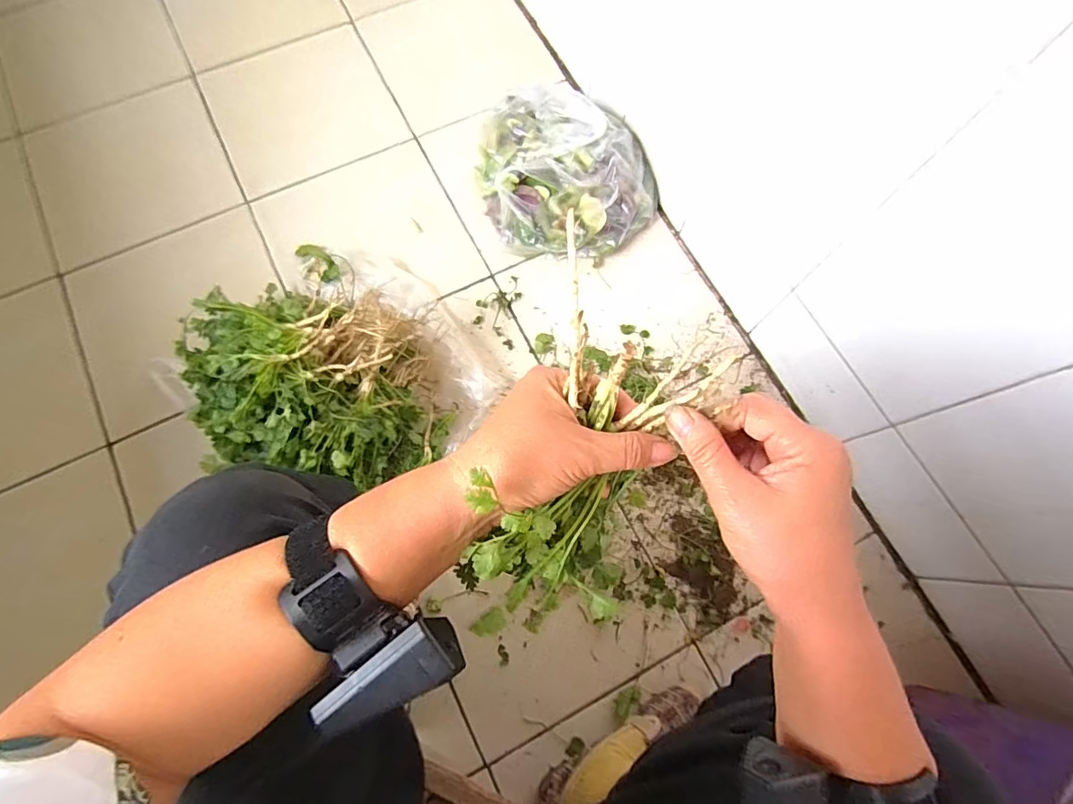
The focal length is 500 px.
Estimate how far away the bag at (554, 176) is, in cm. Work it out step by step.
Edge pixels: (475, 178), (655, 178)
True size ~ 28.8 cm
Apparent size = 655 - 475 = 180 px
Depth = focal length * true size / apparent size = 500 * 28.8 / 180 = 80.0 cm
